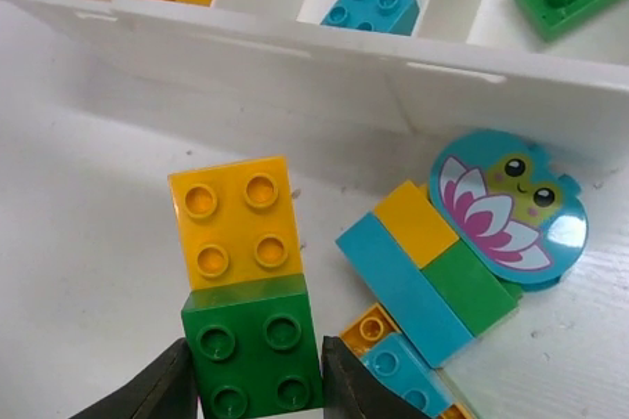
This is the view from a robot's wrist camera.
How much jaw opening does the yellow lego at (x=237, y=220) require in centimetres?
3.0
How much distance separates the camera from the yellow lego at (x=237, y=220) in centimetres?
14.3
